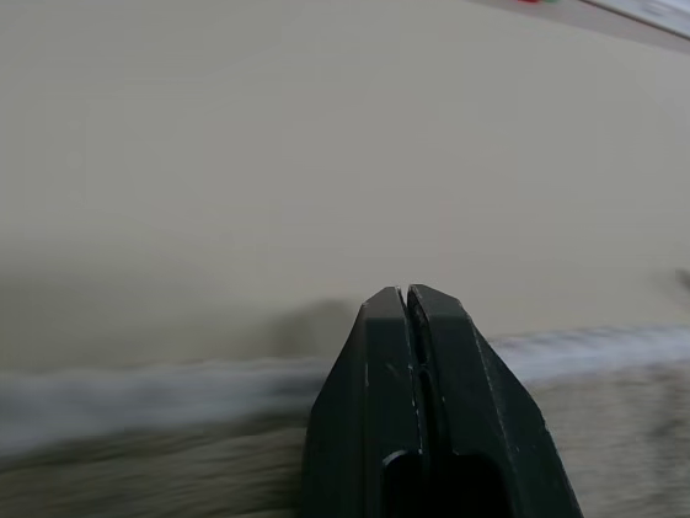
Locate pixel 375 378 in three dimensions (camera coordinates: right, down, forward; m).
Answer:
(0.004, 0.016, 0.066)

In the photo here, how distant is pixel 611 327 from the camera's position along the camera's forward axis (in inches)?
4.65

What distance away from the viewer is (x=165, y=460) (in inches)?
2.91

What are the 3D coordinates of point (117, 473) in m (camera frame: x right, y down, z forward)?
(-0.033, 0.032, 0.071)

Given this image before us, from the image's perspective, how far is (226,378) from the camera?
0.269ft

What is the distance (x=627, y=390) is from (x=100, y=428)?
0.349 ft

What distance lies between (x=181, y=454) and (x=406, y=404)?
1.47 inches

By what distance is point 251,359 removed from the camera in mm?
88

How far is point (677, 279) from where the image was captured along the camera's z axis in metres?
0.162

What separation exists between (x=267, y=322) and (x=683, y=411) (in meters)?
0.096

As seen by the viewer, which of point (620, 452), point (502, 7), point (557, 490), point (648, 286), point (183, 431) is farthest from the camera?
point (502, 7)

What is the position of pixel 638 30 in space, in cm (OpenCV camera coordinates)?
(32.2, -25.1, 51.4)

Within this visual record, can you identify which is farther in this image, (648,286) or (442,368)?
(648,286)

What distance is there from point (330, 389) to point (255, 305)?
0.042 metres

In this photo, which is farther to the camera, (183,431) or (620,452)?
(620,452)

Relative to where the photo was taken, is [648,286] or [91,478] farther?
[648,286]

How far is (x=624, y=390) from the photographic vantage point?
0.349ft

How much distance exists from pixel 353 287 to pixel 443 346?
49mm

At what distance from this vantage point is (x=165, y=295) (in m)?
0.101

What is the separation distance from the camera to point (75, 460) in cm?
7.1

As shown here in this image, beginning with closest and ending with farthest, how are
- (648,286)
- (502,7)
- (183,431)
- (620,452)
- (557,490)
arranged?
(557,490) < (183,431) < (620,452) < (648,286) < (502,7)

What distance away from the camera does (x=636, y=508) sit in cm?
9.3

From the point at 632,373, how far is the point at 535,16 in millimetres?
393
